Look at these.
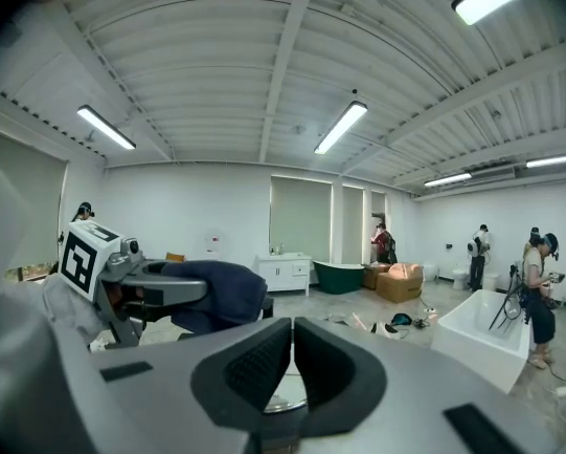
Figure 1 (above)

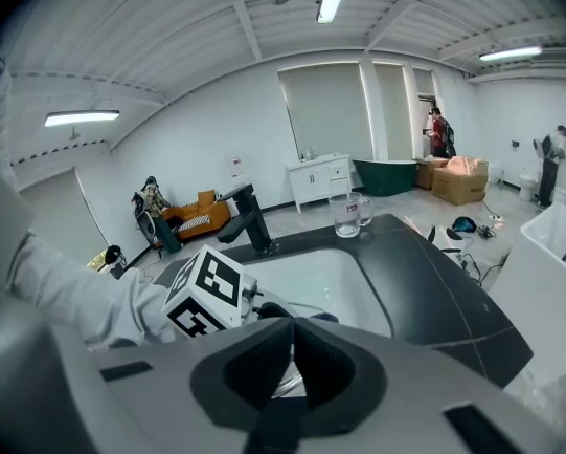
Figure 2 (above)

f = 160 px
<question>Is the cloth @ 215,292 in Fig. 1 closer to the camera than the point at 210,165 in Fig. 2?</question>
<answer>Yes.</answer>
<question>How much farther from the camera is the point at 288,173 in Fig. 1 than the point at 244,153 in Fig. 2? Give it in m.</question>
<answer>0.74</answer>
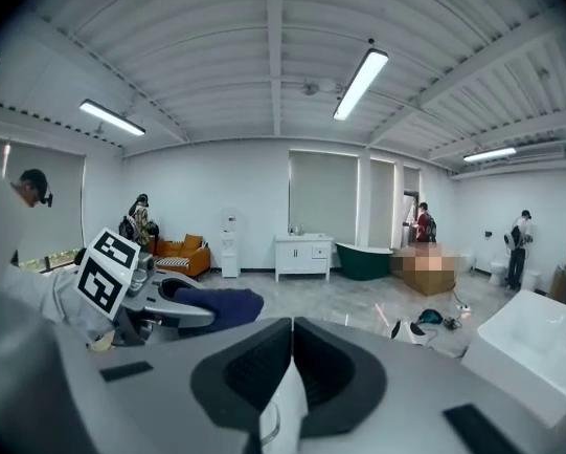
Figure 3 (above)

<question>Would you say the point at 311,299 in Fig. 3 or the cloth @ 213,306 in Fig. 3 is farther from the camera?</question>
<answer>point at 311,299 in Fig. 3</answer>
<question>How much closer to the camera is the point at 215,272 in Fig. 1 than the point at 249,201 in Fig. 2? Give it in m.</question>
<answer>0.18</answer>
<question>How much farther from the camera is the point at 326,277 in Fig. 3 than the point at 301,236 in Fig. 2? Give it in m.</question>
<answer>2.23</answer>
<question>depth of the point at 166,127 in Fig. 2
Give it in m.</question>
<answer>2.53</answer>
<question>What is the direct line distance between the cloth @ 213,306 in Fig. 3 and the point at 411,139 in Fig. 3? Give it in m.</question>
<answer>4.10</answer>
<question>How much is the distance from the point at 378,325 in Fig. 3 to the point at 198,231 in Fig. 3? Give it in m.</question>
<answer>3.40</answer>
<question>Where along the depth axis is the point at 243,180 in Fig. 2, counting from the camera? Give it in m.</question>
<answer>2.74</answer>
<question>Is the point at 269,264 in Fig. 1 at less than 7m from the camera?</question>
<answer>Yes.</answer>
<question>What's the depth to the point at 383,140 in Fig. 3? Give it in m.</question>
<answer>2.79</answer>
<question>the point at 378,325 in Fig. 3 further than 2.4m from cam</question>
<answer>No.</answer>
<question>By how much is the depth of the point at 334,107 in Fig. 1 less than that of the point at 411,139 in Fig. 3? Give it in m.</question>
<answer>0.73</answer>
